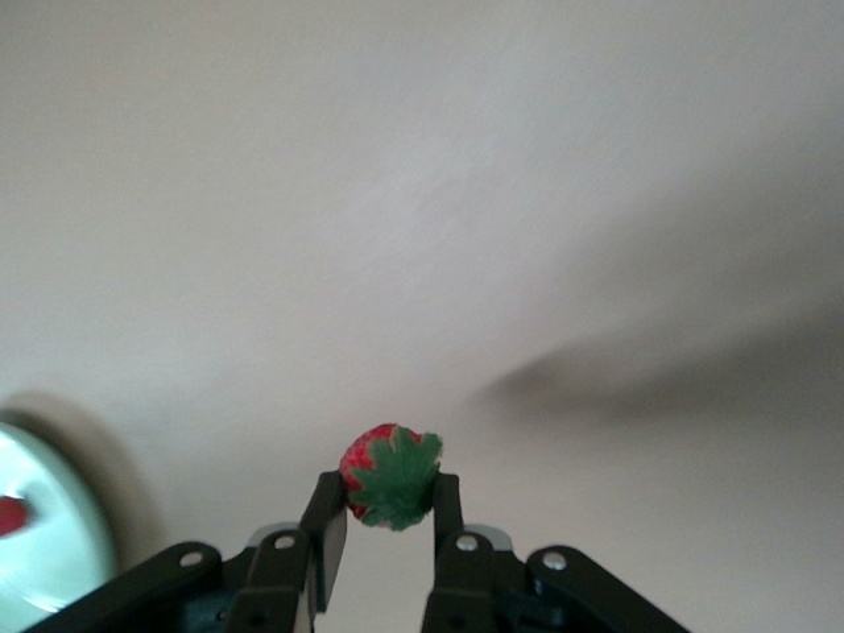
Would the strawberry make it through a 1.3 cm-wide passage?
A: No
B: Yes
A
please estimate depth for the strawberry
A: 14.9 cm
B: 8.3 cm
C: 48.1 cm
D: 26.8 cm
A
